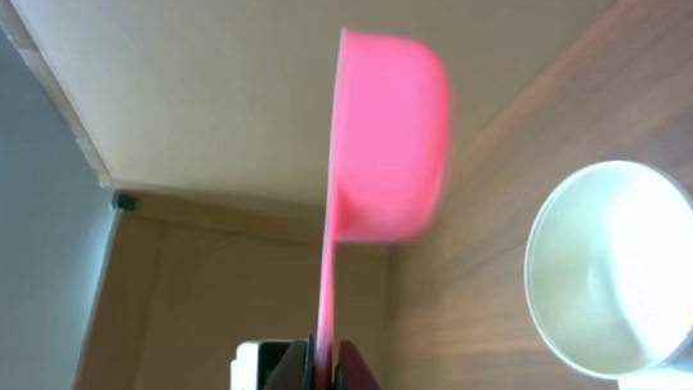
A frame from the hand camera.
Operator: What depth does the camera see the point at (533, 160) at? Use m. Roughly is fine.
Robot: Somewhere near 0.61 m.
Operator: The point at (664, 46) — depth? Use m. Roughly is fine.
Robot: Roughly 0.43 m from the viewpoint.
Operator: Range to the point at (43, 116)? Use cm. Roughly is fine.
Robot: It's 224 cm away.
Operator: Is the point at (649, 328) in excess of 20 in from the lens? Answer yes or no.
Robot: No.
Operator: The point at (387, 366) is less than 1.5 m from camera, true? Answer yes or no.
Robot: Yes.
